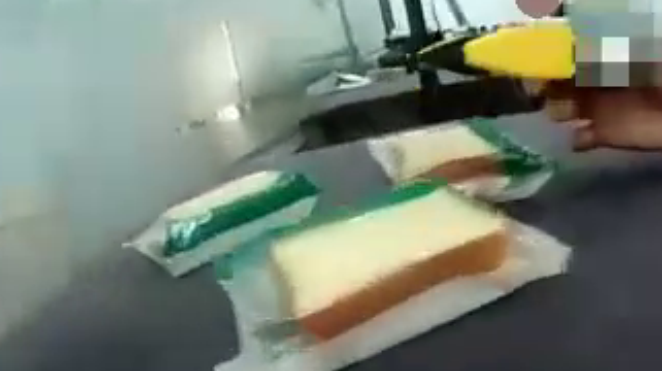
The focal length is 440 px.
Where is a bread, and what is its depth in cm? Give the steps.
Pixel: (349, 271)
Opposite edges: (285, 295), (504, 222)
Size in pixels = √((504 - 285)² + (295 - 222)²) = 231 px
True size ≈ 9.8 cm
Distance = focal length × true size / size in pixels = 440 × 9.8 / 231 = 18.7 cm
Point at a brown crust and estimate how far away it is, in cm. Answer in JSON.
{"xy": [477, 256], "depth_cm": 18.2}
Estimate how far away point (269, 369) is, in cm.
17.7
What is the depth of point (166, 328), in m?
0.234
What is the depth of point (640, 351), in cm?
13.8
